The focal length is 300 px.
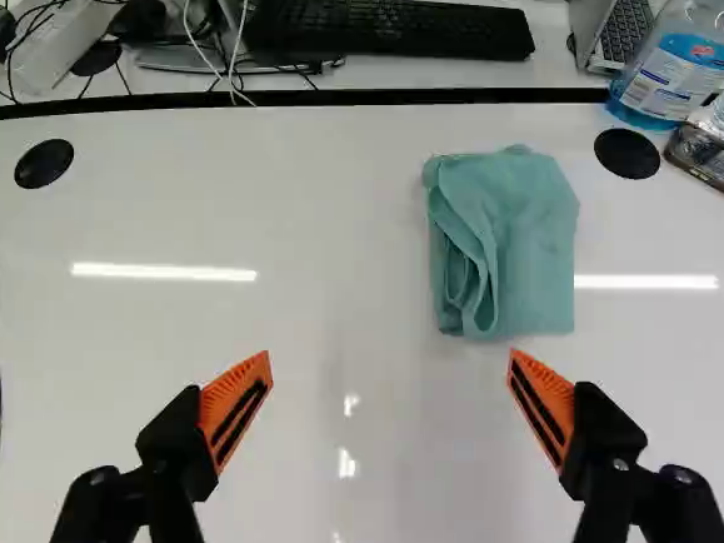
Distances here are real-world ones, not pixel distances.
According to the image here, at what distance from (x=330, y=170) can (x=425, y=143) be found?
0.459 feet

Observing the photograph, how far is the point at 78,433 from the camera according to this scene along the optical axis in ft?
1.004

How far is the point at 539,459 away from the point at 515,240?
0.740 feet

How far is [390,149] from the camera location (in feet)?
1.404

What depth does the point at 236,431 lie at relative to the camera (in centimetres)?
14.5

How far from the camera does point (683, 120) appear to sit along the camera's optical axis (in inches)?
15.31

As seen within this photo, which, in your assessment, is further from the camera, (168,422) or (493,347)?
(493,347)

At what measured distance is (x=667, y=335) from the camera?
0.296 m

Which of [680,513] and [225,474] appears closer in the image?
[680,513]

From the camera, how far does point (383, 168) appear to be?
16.37 inches

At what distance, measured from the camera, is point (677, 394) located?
27.2cm

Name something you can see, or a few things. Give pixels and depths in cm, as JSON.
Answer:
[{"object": "folded green towel", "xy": [505, 245], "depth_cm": 32.7}]

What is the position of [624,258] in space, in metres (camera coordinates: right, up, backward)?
(0.318, 0.016, -0.336)

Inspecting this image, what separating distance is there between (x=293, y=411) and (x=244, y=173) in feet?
1.037

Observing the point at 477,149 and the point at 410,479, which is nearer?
the point at 410,479

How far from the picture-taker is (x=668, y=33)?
325mm

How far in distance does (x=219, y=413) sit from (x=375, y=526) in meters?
0.221

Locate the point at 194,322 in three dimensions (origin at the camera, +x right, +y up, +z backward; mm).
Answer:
(-188, -58, -348)
